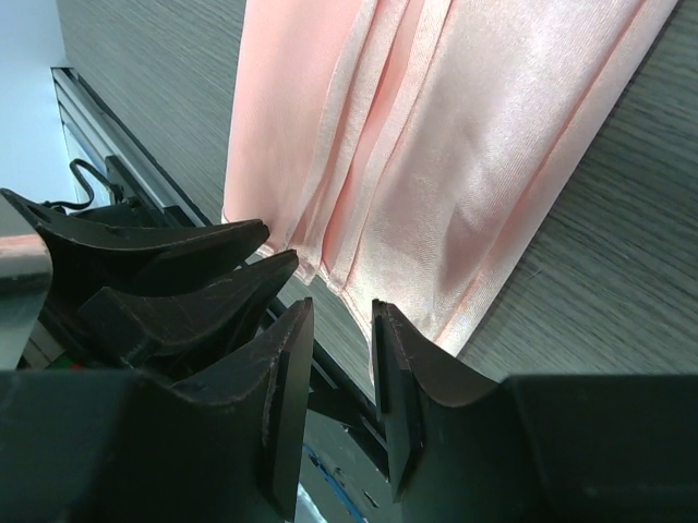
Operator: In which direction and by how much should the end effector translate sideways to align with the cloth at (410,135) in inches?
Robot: right by 1.0
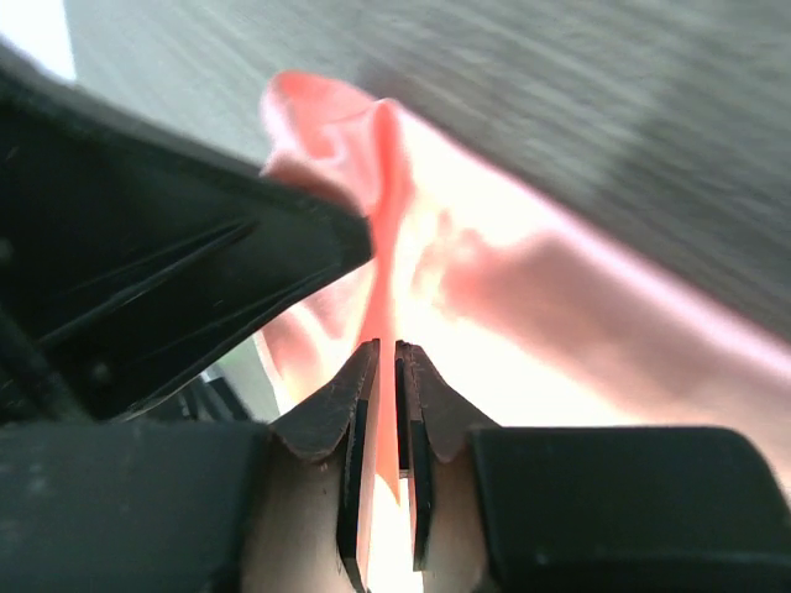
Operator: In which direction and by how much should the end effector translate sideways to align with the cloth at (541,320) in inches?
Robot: right by 1.7
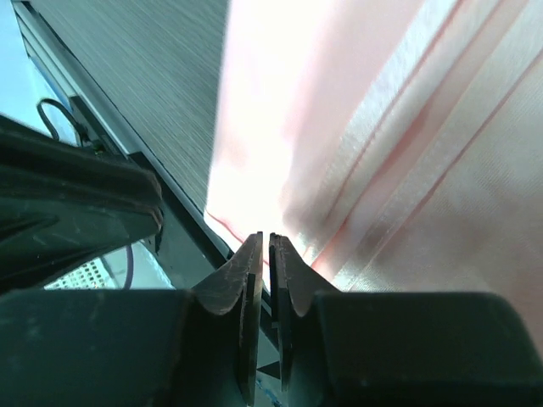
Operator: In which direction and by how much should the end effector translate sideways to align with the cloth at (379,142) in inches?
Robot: right by 1.4
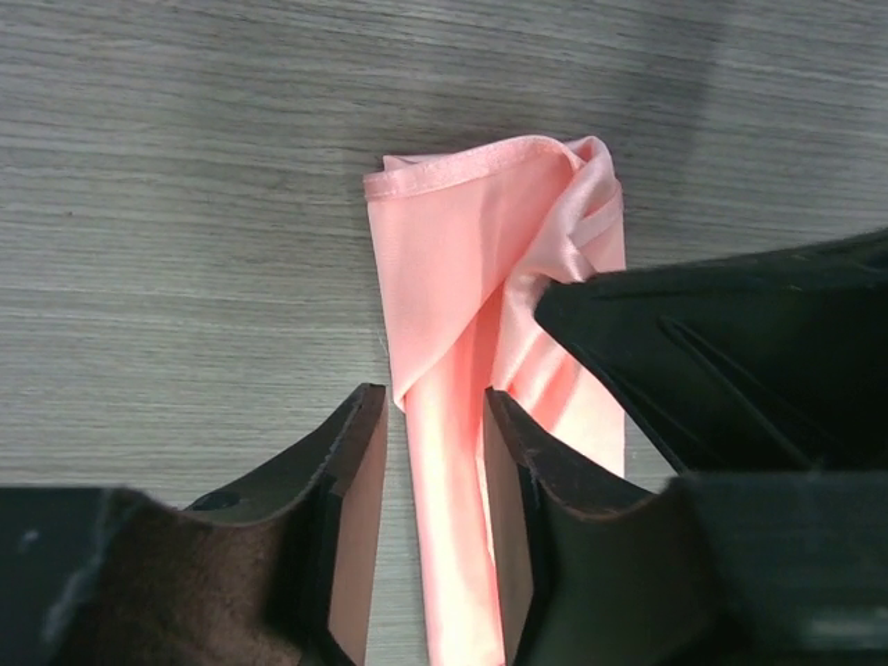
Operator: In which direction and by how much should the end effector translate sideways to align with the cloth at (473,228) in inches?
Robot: right by 0.5
